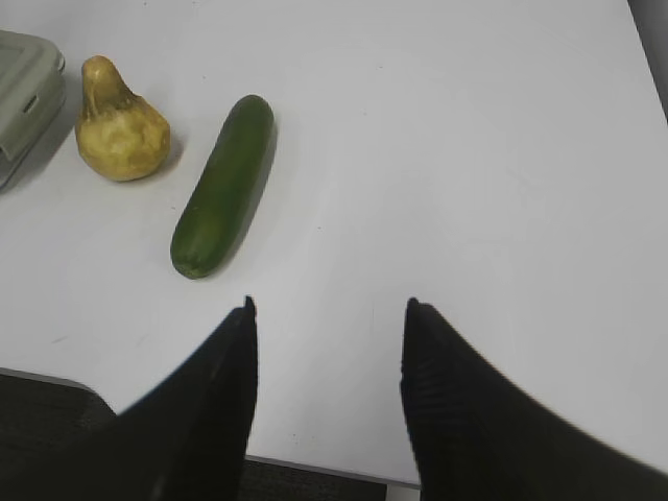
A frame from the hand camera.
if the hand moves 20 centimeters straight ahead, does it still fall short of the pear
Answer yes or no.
yes

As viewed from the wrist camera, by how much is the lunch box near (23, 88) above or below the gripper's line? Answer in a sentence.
According to the wrist camera, the lunch box sits relative to the claw's center line at 1.3 centimeters up.

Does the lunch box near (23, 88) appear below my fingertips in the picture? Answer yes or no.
No.

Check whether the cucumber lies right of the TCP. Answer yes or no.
no

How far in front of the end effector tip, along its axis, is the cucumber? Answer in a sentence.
The along-axis distance from the fingertips to the cucumber works out to 24.8 centimeters.

